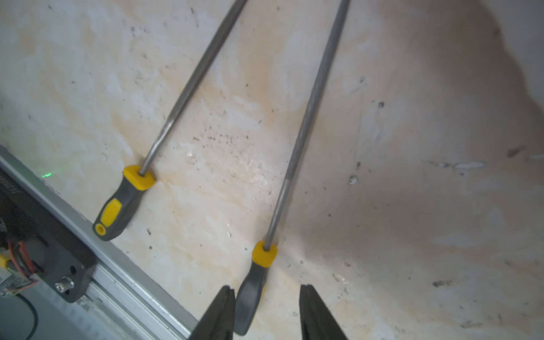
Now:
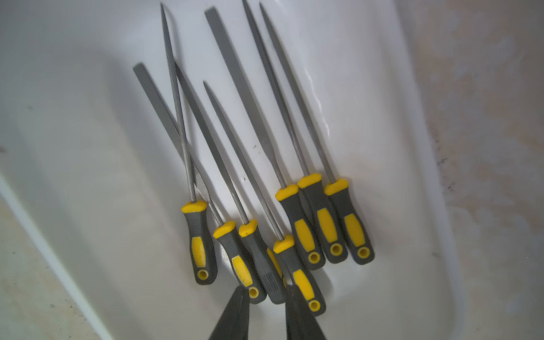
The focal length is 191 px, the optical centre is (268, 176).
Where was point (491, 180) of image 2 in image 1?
out of view
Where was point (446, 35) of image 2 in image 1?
out of view
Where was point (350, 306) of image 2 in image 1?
out of view
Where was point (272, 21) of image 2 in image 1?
out of view
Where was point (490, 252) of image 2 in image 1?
out of view
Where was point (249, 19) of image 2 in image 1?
out of view
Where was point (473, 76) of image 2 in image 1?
out of view
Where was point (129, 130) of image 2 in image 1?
out of view
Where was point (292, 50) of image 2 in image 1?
out of view
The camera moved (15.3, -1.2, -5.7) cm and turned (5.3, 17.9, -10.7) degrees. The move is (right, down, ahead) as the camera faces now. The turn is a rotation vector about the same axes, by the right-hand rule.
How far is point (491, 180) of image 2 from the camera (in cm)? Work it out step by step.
Match in image 1: out of view, so can't triangulate
Depth by eye: about 13.8 cm
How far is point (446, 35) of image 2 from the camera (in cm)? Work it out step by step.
Match in image 1: out of view, so can't triangulate
Depth by eye: about 12.3 cm
